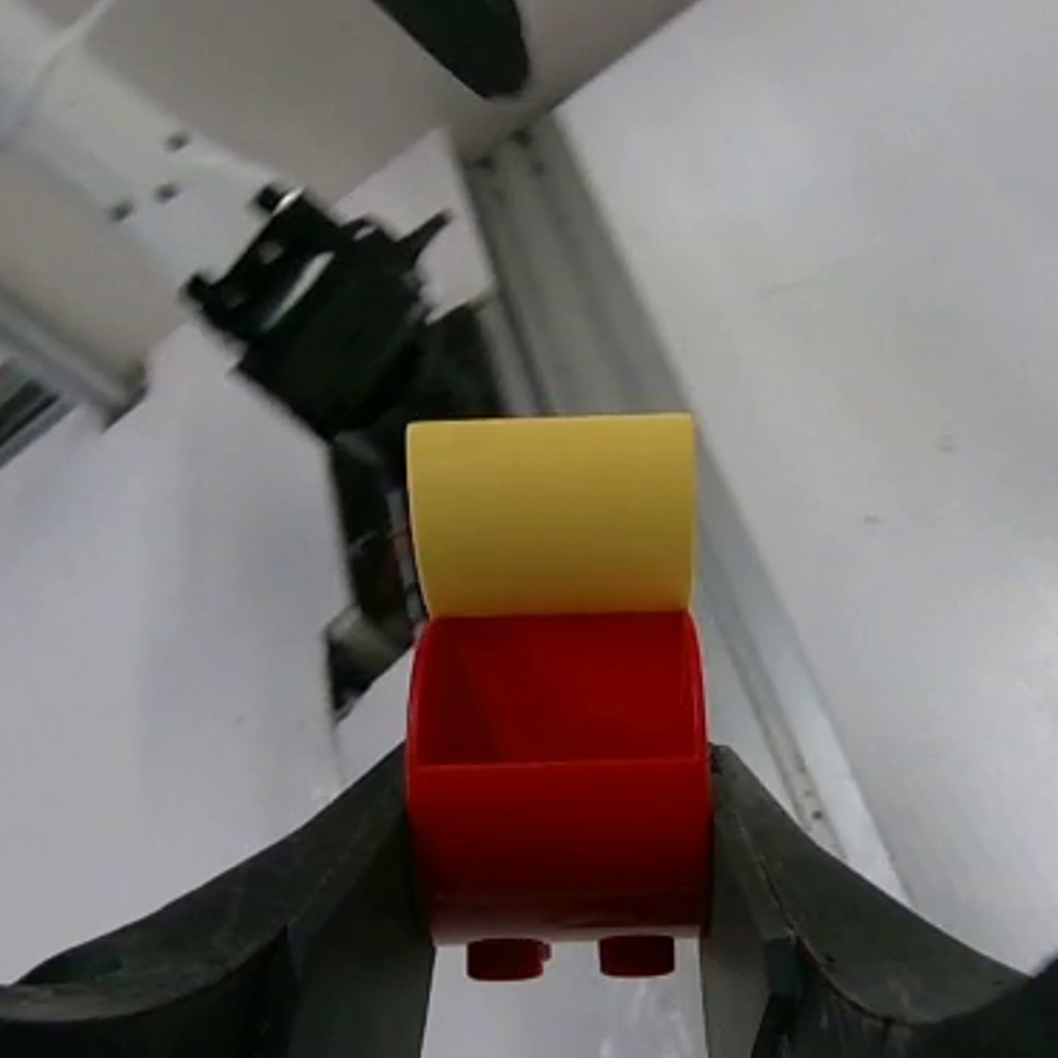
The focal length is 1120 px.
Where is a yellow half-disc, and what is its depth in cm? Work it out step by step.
Position in the image: (541, 516)
Endpoints: (412, 520), (691, 512)
Size in pixels = sqrt((691 - 412)**2 + (520 - 512)**2) = 279 px
True size ~ 3.1 cm
Distance = focal length * true size / size in pixels = 1120 * 3.1 / 279 = 12.4 cm
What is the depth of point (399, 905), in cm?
11.1
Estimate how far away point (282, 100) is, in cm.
70.4
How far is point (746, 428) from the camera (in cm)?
48.1
